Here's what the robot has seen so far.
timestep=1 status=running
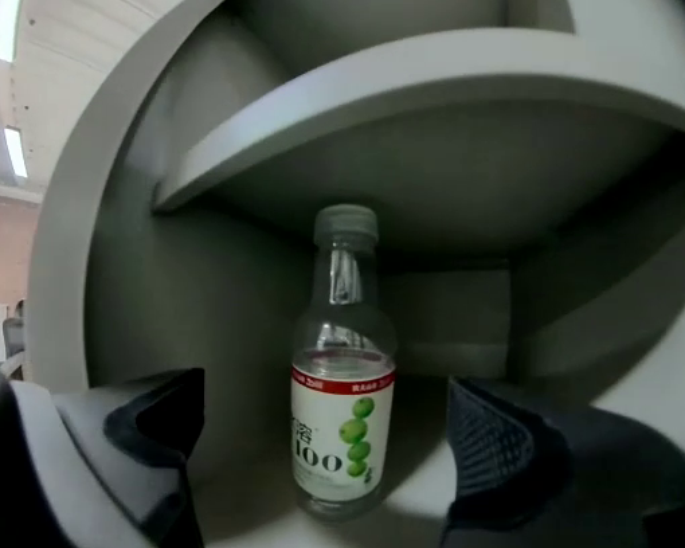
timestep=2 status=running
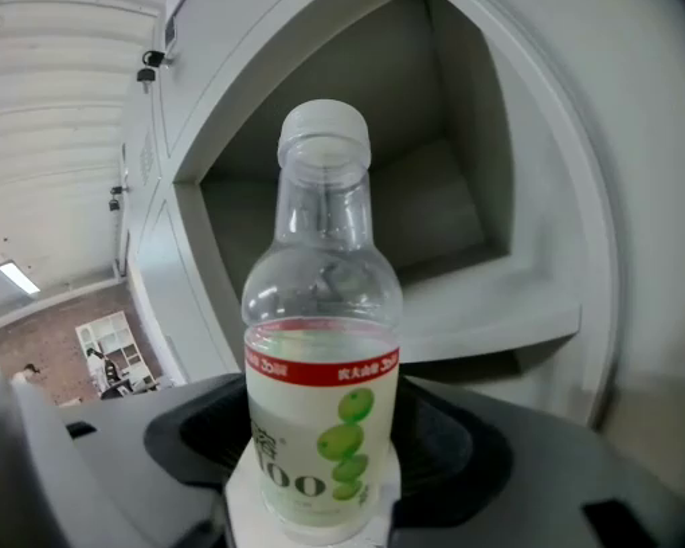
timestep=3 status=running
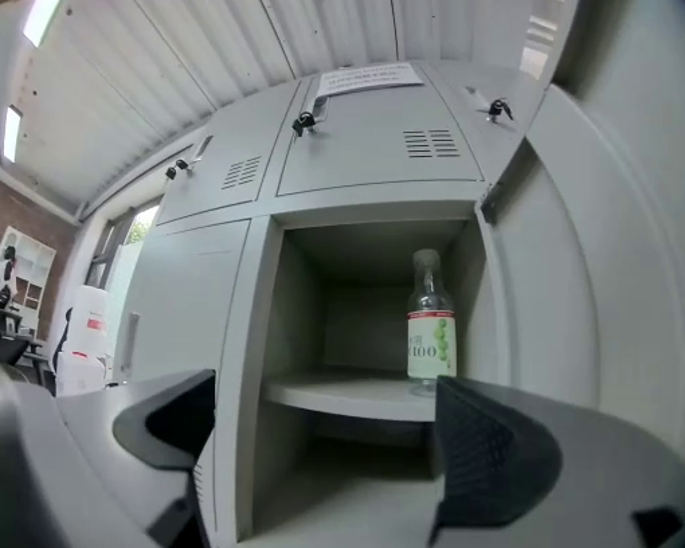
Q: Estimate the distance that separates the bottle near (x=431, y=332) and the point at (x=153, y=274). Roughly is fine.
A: The straight-line distance between the bottle near (x=431, y=332) and the point at (x=153, y=274) is 43 cm.
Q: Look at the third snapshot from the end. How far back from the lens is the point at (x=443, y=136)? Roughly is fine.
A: The z-distance from the camera to the point at (x=443, y=136) is 7 cm.
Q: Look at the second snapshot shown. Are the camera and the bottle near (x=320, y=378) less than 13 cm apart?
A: yes
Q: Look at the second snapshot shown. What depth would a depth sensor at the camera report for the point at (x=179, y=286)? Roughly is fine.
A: The camera depth at the point at (x=179, y=286) is 19 cm.
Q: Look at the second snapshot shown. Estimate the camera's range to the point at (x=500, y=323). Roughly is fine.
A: Looking through the camera, the point at (x=500, y=323) is about 11 cm away.
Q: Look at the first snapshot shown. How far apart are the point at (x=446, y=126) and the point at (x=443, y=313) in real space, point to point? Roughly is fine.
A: The point at (x=446, y=126) and the point at (x=443, y=313) sit about 32 cm from each other.
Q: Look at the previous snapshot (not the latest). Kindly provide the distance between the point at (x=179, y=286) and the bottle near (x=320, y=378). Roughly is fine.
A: The distance of the point at (x=179, y=286) from the bottle near (x=320, y=378) is about 23 cm.
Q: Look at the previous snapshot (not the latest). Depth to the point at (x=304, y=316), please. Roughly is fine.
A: In camera coordinates, the point at (x=304, y=316) has a depth of 6 cm.
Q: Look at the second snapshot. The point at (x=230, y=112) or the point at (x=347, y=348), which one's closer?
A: The nearer to the camera, of the point at (x=347, y=348) and the point at (x=230, y=112), is the point at (x=347, y=348).
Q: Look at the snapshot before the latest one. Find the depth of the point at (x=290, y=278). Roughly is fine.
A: The point at (x=290, y=278) is at a depth of 6 cm.
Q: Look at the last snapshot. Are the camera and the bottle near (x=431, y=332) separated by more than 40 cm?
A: no
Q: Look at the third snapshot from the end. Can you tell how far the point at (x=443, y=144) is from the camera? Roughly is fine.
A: The camera sees the point at (x=443, y=144) at a depth of 8 cm.
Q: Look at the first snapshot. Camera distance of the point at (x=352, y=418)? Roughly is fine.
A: The depth of the point at (x=352, y=418) is 10 cm.
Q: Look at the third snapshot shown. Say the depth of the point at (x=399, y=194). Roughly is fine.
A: Along the camera's viewing axis, the point at (x=399, y=194) is 21 cm out.
